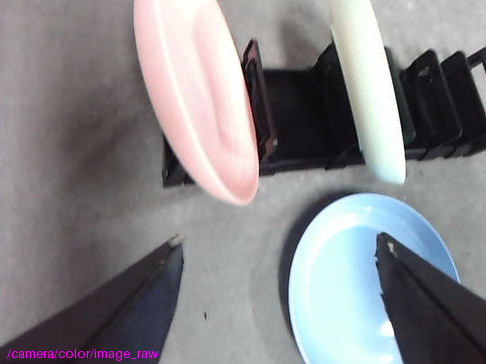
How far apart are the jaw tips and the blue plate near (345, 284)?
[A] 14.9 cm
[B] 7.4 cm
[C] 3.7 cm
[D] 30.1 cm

D

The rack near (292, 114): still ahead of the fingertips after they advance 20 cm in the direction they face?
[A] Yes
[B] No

A

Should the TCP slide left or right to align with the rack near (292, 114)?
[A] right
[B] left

A

